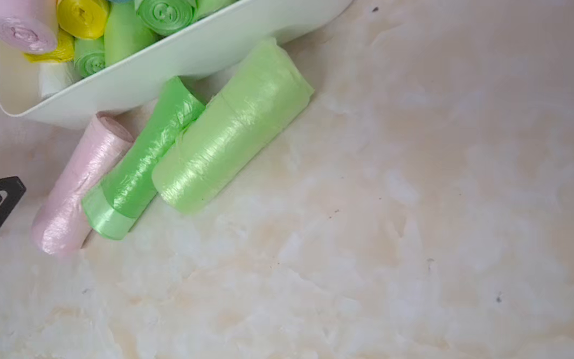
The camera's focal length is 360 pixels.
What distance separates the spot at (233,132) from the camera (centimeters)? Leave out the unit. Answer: 26
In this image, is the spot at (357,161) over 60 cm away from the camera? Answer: No
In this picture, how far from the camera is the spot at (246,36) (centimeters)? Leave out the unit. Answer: 26
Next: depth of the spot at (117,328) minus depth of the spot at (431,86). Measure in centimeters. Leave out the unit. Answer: 6
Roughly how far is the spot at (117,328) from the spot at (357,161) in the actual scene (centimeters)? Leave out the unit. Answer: 26
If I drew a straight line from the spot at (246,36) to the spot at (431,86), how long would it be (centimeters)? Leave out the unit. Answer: 13
